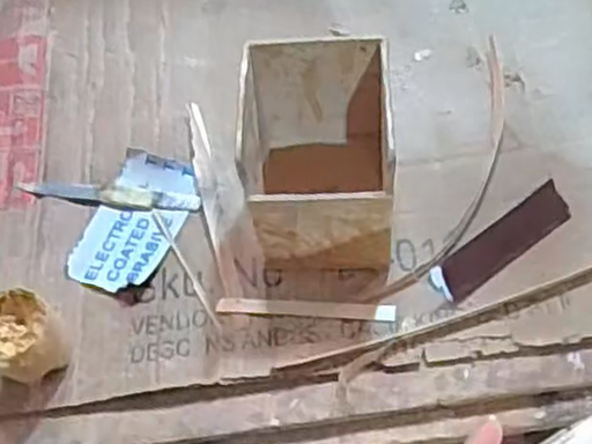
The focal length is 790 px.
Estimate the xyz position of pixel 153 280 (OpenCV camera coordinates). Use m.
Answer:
(-0.116, 0.048, 0.650)

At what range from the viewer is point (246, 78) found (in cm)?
57.2

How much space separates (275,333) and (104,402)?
0.139 metres

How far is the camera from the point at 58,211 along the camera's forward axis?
2.270 ft

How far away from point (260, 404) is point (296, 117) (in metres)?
0.230

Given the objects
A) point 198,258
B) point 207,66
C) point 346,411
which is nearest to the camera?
point 346,411

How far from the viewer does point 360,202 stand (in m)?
0.559

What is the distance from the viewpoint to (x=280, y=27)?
0.788m

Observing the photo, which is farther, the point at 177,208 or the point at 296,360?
the point at 177,208

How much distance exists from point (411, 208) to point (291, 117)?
0.128 meters

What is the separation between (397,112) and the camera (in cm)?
72.5

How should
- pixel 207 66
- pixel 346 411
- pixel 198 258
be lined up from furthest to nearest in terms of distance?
pixel 207 66
pixel 198 258
pixel 346 411

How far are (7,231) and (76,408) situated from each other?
0.173 meters

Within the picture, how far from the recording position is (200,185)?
26.86 inches

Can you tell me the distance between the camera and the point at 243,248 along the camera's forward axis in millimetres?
659

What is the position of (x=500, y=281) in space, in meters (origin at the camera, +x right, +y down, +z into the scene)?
(0.162, 0.047, 0.623)

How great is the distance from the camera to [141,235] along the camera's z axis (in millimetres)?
672

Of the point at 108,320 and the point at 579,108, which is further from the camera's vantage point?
the point at 579,108

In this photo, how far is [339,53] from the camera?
58.3cm

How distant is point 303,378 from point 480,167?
241mm

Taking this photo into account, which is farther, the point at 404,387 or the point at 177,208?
the point at 177,208

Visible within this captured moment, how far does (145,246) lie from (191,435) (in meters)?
0.164

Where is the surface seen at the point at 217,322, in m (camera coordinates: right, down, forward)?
(-0.061, 0.079, 0.624)
